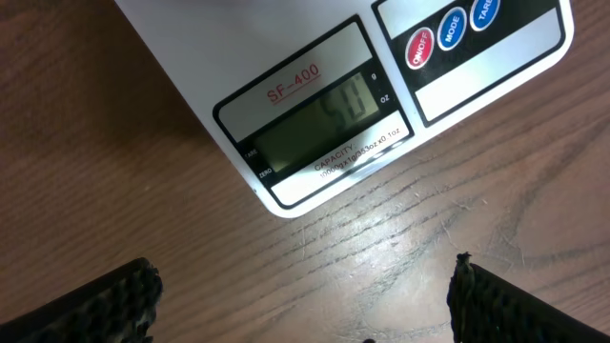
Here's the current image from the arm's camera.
(1) Need the display's length.
Solution: 5.2 centimeters.
(2) Planning a pinch grasp on the display: how wide is it?
Solution: 2.1 centimeters.
(3) The white rounded-rectangular digital scale seen at (322, 82) and the display seen at (308, 133): distance?
Solution: 2.2 centimeters.
